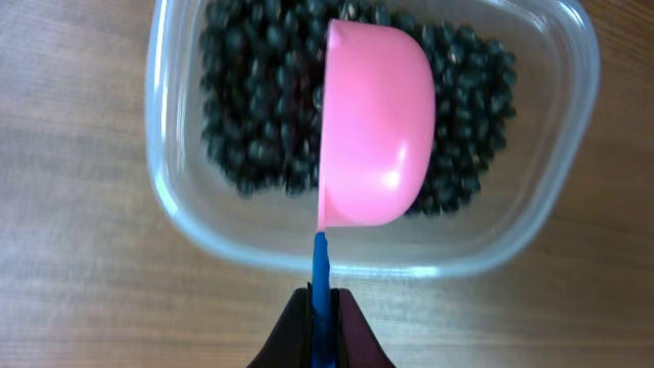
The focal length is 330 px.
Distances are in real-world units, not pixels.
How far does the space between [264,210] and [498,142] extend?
130mm

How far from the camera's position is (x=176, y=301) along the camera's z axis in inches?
7.94

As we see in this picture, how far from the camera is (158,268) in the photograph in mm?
193

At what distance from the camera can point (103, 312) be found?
194mm

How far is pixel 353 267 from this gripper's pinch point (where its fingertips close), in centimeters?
13.0

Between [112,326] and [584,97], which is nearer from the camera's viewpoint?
[112,326]

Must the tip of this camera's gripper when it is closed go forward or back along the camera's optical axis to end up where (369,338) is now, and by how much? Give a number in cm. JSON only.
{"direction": "back", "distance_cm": 3.0}

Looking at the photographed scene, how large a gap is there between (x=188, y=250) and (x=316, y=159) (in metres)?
0.10

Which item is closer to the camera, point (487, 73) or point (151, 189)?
point (487, 73)

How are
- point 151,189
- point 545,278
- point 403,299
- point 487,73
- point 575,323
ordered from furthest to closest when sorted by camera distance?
1. point 575,323
2. point 545,278
3. point 403,299
4. point 151,189
5. point 487,73

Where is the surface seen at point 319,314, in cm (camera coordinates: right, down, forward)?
(-0.1, 3.1, 7.8)

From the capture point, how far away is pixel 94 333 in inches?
7.75

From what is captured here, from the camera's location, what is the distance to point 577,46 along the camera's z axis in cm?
20.6

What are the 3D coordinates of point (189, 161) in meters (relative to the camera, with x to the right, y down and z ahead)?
(-0.072, -0.012, 0.178)

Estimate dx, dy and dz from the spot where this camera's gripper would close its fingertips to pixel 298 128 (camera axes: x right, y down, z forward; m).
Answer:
(-0.011, -0.059, 0.054)

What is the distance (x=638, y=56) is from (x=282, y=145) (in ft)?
0.81

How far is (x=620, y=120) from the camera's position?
0.760 feet

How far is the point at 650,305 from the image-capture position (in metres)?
0.30

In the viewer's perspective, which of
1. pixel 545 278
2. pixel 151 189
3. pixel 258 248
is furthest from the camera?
pixel 545 278

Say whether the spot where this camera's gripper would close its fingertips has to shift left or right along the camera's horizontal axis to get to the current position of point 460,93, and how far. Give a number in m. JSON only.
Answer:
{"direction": "right", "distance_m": 0.064}

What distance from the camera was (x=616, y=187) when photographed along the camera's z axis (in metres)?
0.25

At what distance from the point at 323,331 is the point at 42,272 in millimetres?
186

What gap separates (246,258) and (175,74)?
0.11 m

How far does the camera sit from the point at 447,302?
250 mm

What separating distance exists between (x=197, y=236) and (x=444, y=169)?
14.1cm

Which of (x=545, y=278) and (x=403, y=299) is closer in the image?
(x=403, y=299)

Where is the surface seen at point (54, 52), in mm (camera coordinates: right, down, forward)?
(-123, -60, 150)
